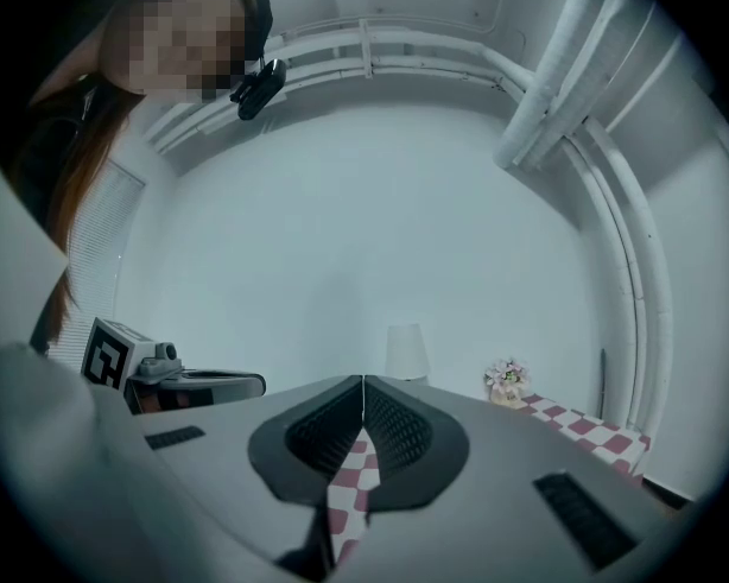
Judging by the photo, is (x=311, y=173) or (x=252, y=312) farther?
(x=311, y=173)

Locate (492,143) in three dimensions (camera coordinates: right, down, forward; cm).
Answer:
(85.3, -98.0, 83.4)

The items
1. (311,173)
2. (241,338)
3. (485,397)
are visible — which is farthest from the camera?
(311,173)

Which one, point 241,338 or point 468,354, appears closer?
point 468,354

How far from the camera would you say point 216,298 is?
83.0 cm

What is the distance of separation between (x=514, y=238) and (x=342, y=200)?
897 millimetres

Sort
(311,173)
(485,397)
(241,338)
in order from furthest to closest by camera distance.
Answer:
(311,173) > (241,338) > (485,397)

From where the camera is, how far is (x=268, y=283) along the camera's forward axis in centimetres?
81.2

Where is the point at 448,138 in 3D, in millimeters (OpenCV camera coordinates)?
(530, -959, 861)

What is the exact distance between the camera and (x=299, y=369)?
0.74 metres

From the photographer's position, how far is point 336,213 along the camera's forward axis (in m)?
0.83

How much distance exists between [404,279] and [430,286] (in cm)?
11.6

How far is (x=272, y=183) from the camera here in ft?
3.00

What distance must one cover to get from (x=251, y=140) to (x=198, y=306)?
131.9 cm

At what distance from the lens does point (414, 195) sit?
815mm

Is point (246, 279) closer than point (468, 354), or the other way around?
point (468, 354)

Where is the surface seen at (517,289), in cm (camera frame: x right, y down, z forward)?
(71.3, -0.8, 69.7)

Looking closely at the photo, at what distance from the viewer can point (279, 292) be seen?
798mm

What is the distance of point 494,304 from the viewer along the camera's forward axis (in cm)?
69.9

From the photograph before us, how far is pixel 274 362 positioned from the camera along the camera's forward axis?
2.458ft

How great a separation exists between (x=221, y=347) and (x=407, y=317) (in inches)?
37.82

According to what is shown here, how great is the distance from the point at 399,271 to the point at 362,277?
16.1 centimetres

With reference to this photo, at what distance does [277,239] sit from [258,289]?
0.888 ft
